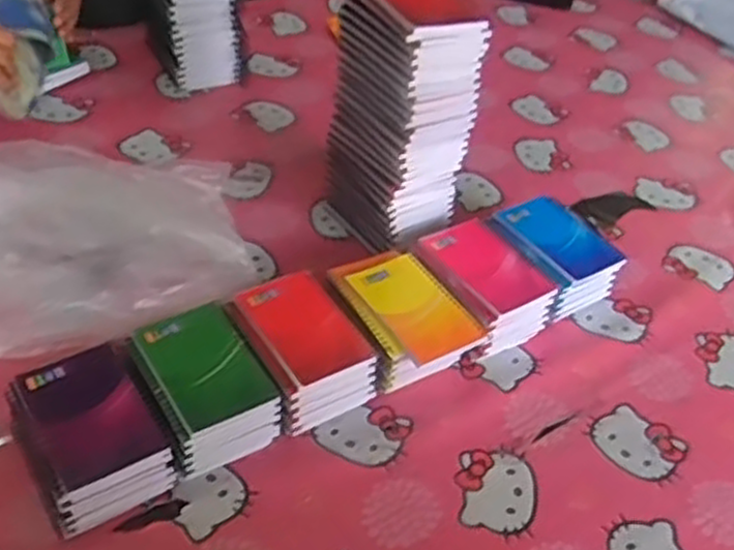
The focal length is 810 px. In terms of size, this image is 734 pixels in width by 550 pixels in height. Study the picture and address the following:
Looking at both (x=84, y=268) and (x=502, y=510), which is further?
(x=84, y=268)

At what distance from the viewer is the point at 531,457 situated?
0.735 meters

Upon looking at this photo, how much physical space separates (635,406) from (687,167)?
490 millimetres

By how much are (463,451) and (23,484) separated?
376mm

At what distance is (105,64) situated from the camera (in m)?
1.238

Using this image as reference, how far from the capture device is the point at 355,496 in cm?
68.5

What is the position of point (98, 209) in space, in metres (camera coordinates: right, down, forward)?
(-0.268, -0.066, 0.816)

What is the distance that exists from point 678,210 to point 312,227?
49.5 centimetres

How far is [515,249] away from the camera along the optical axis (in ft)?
2.876

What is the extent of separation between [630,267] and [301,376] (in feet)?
1.421

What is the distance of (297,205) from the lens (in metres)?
0.987

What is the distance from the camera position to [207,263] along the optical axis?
2.602ft

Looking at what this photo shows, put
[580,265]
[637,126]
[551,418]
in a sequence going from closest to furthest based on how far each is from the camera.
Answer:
[551,418]
[580,265]
[637,126]

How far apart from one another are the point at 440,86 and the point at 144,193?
0.316 m

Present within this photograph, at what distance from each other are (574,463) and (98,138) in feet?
2.413

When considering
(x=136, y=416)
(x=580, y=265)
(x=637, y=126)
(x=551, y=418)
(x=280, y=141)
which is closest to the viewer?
(x=136, y=416)

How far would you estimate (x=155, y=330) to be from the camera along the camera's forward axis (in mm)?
728

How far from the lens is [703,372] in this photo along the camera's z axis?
0.846 metres

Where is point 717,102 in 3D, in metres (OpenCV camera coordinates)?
(0.570, -0.280, 1.302)

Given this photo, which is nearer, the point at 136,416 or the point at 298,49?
the point at 136,416

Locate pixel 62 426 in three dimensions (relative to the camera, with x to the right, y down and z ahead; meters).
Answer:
(-0.241, 0.120, 0.645)

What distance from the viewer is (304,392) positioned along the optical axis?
2.313 feet
